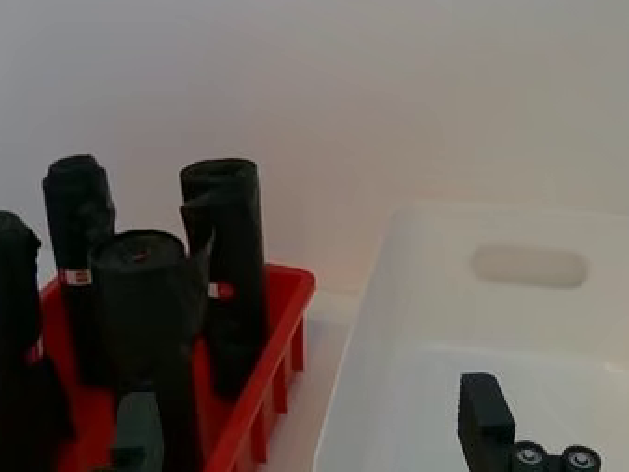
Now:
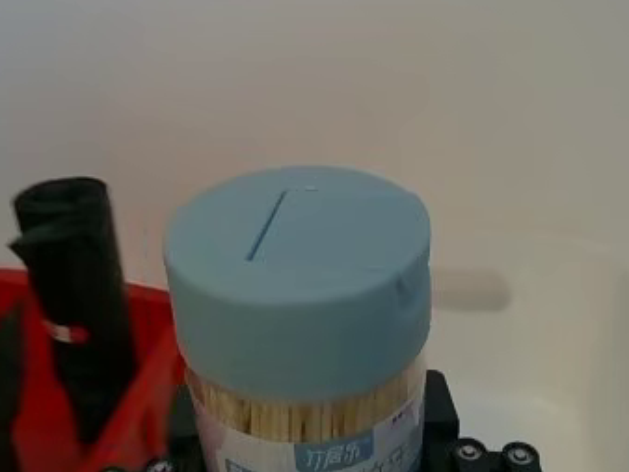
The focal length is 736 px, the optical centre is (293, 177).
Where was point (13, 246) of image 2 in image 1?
[182, 208]
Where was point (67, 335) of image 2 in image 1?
[216, 291]
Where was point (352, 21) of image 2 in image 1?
[449, 37]
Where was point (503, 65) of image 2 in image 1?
[579, 75]
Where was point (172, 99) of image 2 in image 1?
[286, 106]
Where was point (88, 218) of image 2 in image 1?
[243, 188]
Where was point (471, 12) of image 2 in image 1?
[552, 29]
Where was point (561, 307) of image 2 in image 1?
out of view
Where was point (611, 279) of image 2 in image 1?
out of view
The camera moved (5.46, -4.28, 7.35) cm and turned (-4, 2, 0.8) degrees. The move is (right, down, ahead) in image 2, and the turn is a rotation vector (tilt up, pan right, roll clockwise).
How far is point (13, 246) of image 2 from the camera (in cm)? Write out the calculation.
Match in image 1: (182, 208)
Lens distortion: small
Corrected for the turn = (182, 208) rotated by (4, -2, -0.8) degrees = (156, 158)
Parallax in x = 156 - 13 = 143 px
Pixels from centre = 156 - 293 = -137 px
Depth = (focal length * move right - pixels from centre * move ahead) / parallax = (736 * 5.46 - (-137) * 7.35) / 143 = (4018.56 - (-1006.95)) / 143 = 5025.51 / 143 = 35.1 cm
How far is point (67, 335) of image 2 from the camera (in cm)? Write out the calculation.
Match in image 1: (216, 291)
Lens distortion: small
Corrected for the turn = (216, 291) rotated by (4, -2, -0.8) degrees = (192, 240)
Parallax in x = 192 - 67 = 125 px
Pixels from centre = 192 - 293 = -101 px
Depth = (focal length * move right - pixels from centre * move ahead) / parallax = (736 * 5.46 - (-101) * 7.35) / 125 = (4018.56 - (-742.35)) / 125 = 4760.91 / 125 = 38.1 cm
